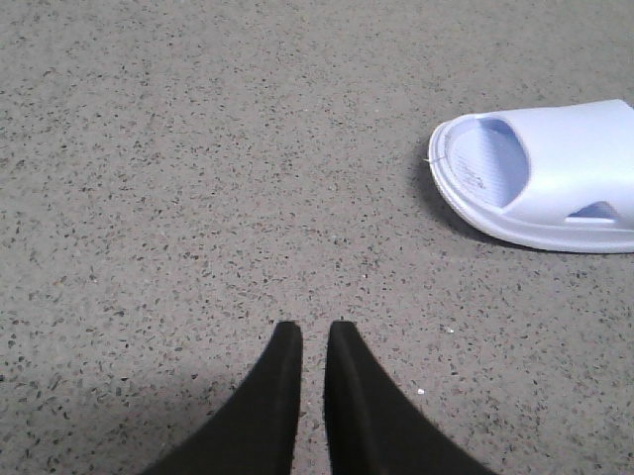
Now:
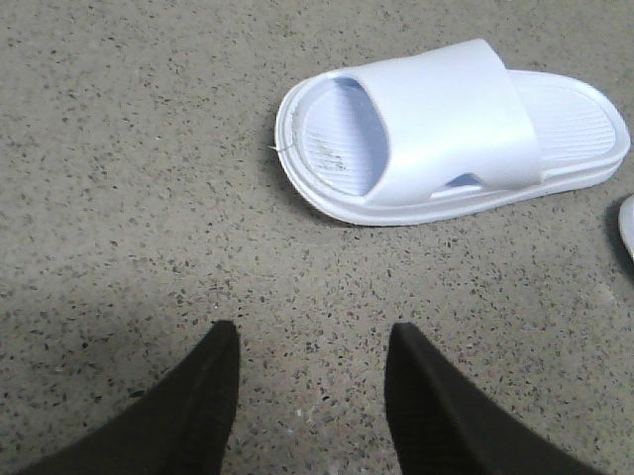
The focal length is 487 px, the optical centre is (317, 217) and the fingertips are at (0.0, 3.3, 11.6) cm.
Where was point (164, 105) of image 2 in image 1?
[338, 126]
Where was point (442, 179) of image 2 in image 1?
[578, 203]
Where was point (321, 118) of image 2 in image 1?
[467, 147]
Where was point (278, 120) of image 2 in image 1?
[432, 139]
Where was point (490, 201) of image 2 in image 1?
[623, 242]
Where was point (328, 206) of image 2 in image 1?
[469, 211]
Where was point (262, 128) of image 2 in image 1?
[412, 153]
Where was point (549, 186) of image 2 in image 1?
out of view
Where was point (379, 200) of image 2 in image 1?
[517, 213]
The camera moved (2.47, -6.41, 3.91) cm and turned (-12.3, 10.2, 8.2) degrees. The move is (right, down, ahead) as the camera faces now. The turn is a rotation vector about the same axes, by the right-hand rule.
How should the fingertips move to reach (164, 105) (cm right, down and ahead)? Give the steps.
In image 1: (338, 126)
Lens distortion: small
Corrected for the turn = (338, 126) rotated by (12.3, -10.2, -8.2) degrees = (227, 14)
Disparity in y = 14 - 105 = -91 px
Pixels from centre = 14 - 217 = -203 px
Depth = (focal length * move down - pixels from centre * move ahead) / disparity = (487 * (-6.41) - (-203) * 3.91) / (-91) = (-3121.67 - (-793.73)) / (-91) = -2327.94 / (-91) = 25.6 cm
Right of the camera = (x - centre x) * depth / focal length = (164 - 317) * 25.6 / 487 = -8.0 cm
Down from the camera = (y - centre y) * depth / focal length = (105 - 217) * 25.6 / 487 = -5.9 cm
From the fingertips = (right, down, depth) - fingertips = (-8.0, -5.9, 25.6) - (0.0, 3.3, 11.6) = (-8.0, -9.2, 14.0) cm
Between the fingers? no
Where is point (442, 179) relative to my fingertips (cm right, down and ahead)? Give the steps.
In image 1: (578, 203)
Lens distortion: small
Corrected for the turn = (578, 203) rotated by (12.3, -10.2, -8.2) degrees = (471, 71)
Disparity in y = 71 - 179 = -108 px
Pixels from centre = 71 - 217 = -146 px
Depth = (focal length * move down - pixels from centre * move ahead) / disparity = (487 * (-6.41) - (-146) * 3.91) / (-108) = (-3121.67 - (-570.86)) / (-108) = -2550.81 / (-108) = 23.6 cm
Right of the camera = (x - centre x) * depth / focal length = (442 - 317) * 23.6 / 487 = 6.1 cm
Down from the camera = (y - centre y) * depth / focal length = (179 - 217) * 23.6 / 487 = -1.8 cm
From the fingertips = (right, down, depth) - fingertips = (6.1, -1.8, 23.6) - (0.0, 3.3, 11.6) = (6.1, -5.1, 12.0) cm
Between the fingers? no
